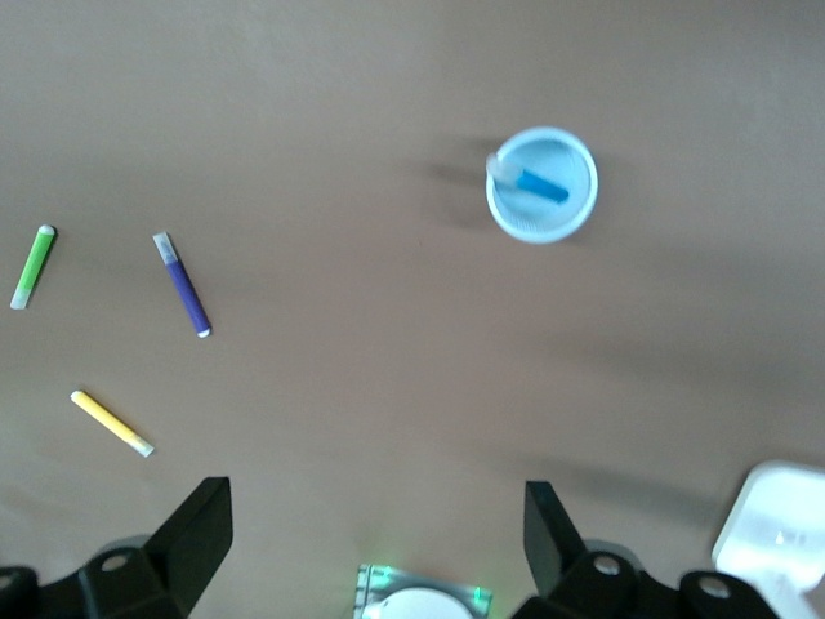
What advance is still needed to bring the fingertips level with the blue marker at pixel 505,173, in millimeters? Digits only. 267
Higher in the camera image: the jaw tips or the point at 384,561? the jaw tips
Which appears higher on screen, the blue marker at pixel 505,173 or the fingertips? the blue marker at pixel 505,173
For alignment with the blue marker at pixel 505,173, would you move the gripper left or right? right
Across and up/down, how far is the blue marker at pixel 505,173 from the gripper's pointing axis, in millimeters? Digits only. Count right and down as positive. (88, -144)
